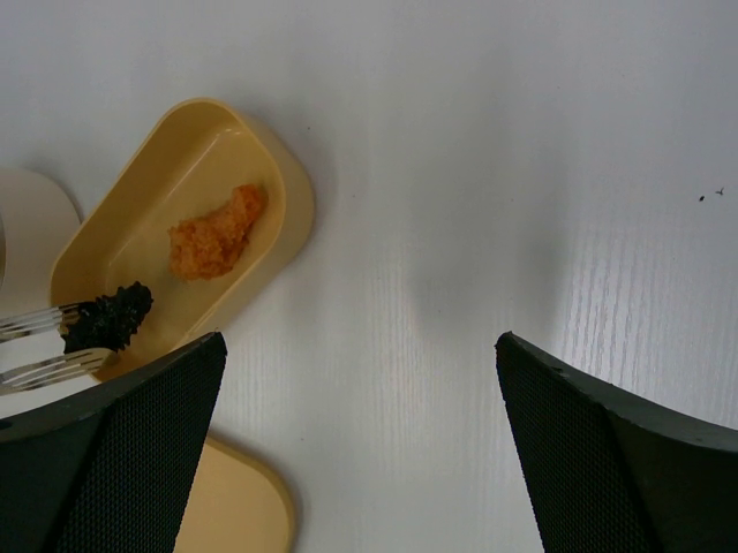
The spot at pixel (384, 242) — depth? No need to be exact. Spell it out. Two hundred fifty-eight millimetres.
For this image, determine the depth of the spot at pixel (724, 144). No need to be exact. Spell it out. Two hundred three millimetres.
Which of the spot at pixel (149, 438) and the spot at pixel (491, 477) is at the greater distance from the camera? The spot at pixel (491, 477).
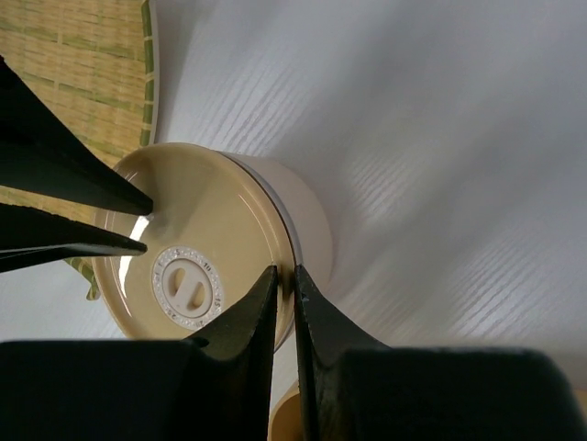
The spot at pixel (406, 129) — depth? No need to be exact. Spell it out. One hundred ninety-one millimetres.
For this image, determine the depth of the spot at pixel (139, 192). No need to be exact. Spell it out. One hundred fifty-four millimetres.
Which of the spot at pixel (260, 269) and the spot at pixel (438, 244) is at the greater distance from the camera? The spot at pixel (438, 244).
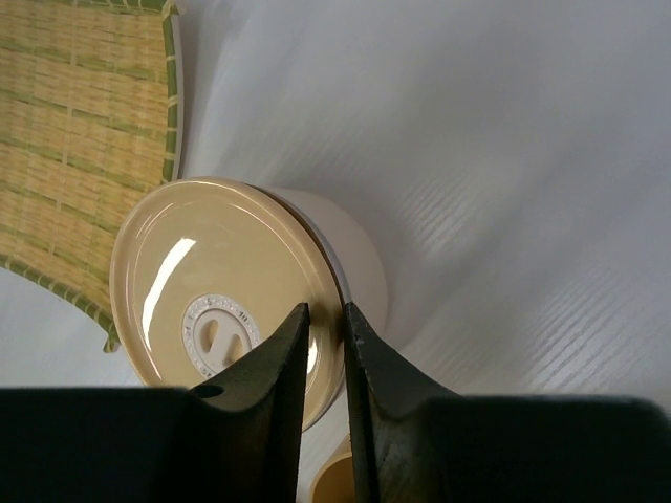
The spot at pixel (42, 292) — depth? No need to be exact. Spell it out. Three hundred twenty-six millimetres.
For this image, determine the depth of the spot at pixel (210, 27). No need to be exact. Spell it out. Two hundred thirty-eight millimetres.
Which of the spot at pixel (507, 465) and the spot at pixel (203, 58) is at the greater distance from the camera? The spot at pixel (203, 58).
